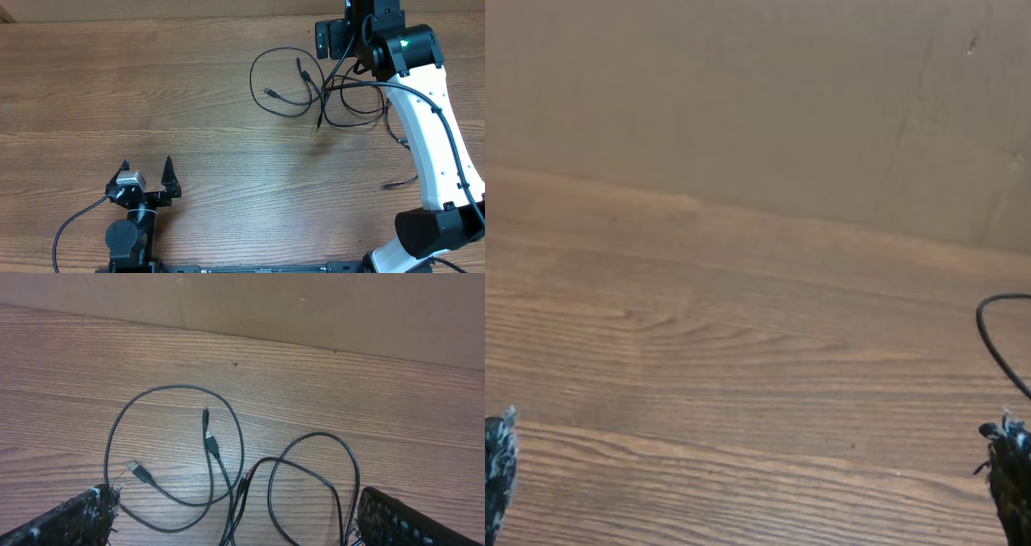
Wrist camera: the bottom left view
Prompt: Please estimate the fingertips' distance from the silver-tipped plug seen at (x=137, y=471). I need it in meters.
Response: The silver-tipped plug seen at (x=137, y=471) is 0.331m away.

